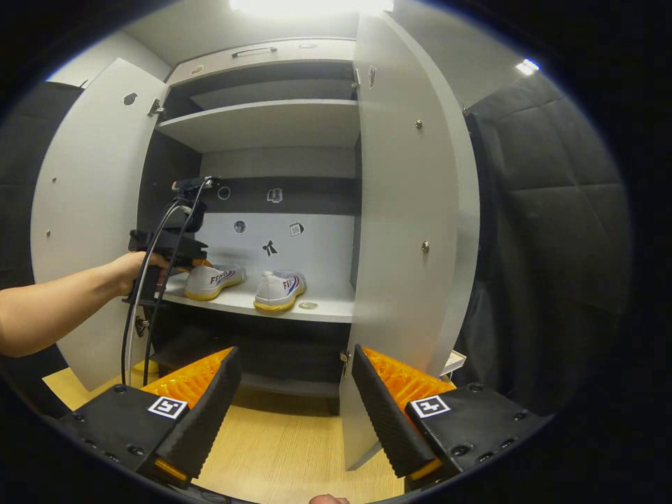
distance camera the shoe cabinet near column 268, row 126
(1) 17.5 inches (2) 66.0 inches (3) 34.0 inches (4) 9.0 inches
1
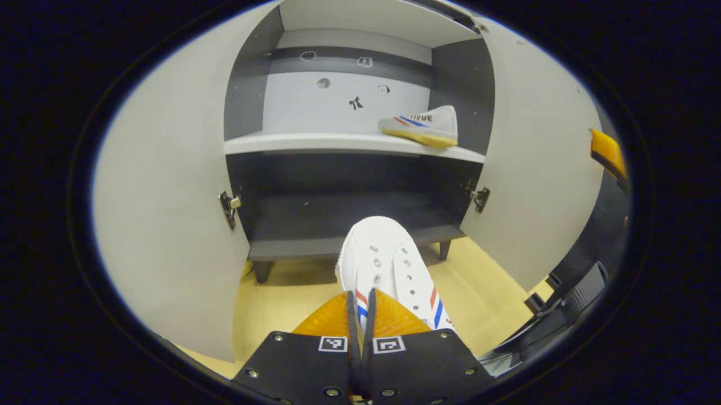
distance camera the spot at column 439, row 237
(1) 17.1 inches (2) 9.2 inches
1
